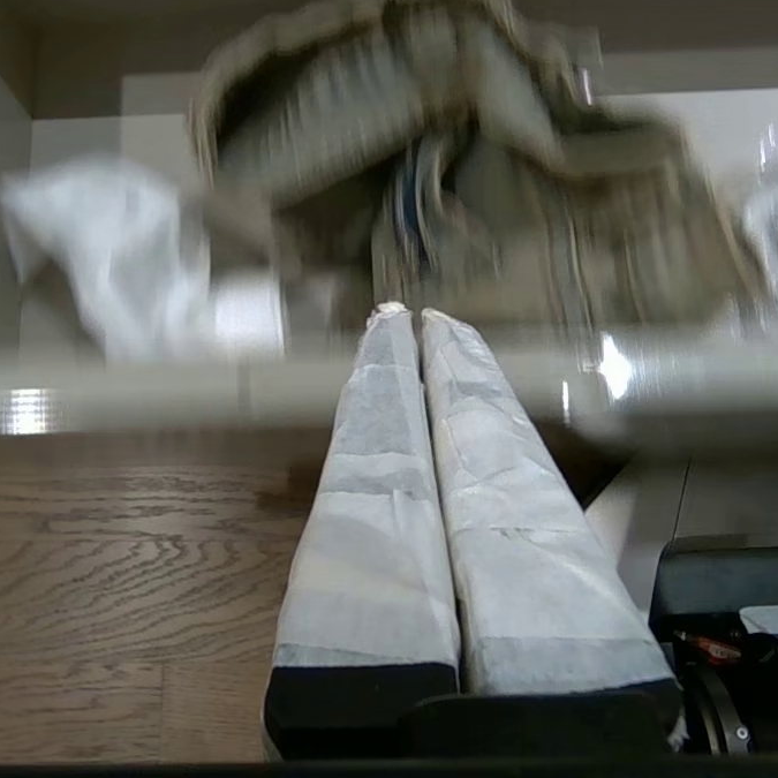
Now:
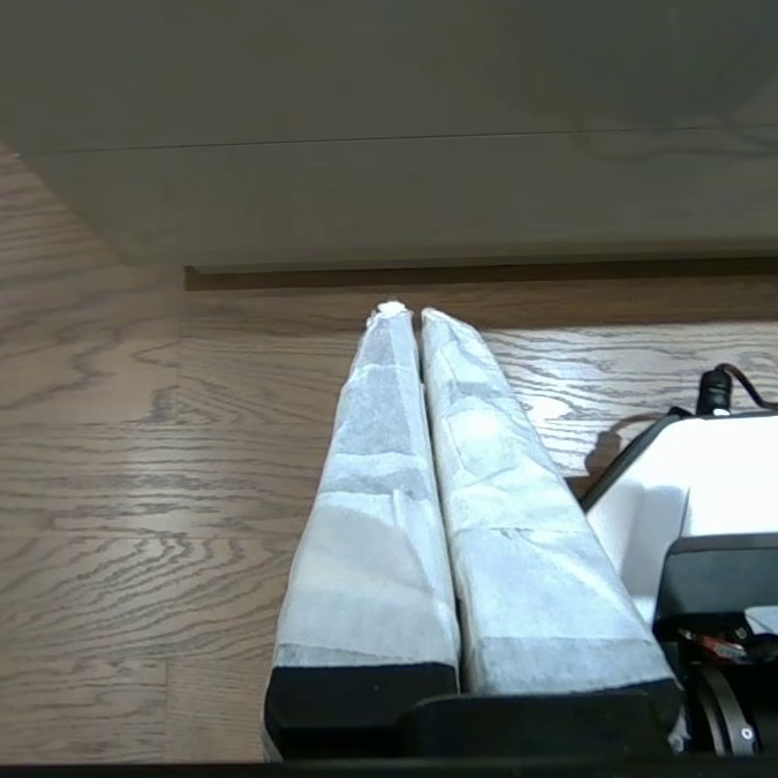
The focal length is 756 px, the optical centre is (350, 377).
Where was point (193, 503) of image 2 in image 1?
[188, 505]
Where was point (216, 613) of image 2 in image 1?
[211, 617]
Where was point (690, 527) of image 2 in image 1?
[685, 527]
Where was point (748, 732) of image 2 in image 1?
[743, 732]
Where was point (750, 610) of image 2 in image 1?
[744, 610]
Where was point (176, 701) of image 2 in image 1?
[172, 705]
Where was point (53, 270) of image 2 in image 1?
hidden
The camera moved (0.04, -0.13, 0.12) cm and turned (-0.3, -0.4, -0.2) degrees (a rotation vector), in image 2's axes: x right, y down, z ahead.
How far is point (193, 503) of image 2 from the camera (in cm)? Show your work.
Same point in image 1: (188, 505)
Lens distortion: small
Without the rotation = (188, 505) rotated by (0.3, 0.4, 0.2) degrees = (193, 500)
Parallax in y = 500 − 503 = -3 px, too small to triangulate
Estimated depth ≈ 85.0 cm
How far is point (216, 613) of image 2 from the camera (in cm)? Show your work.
Same point in image 1: (211, 617)
Lens distortion: small
Without the rotation = (211, 617) rotated by (0.3, 0.4, 0.2) degrees = (216, 612)
Parallax in y = 612 − 613 = -1 px, too small to triangulate
Estimated depth ≈ 82.3 cm
